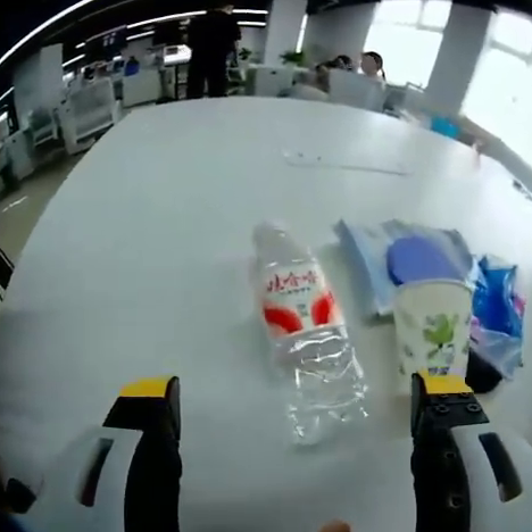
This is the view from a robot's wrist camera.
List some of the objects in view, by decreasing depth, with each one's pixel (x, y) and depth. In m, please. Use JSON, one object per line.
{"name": "purple round object", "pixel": [409, 259], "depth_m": 0.247}
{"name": "blue plastic package", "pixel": [366, 248], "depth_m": 0.243}
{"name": "black computer mouse", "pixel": [481, 376], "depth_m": 0.169}
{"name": "white paper cup", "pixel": [432, 317], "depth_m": 0.142}
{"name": "clear plastic bottle", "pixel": [313, 349], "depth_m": 0.132}

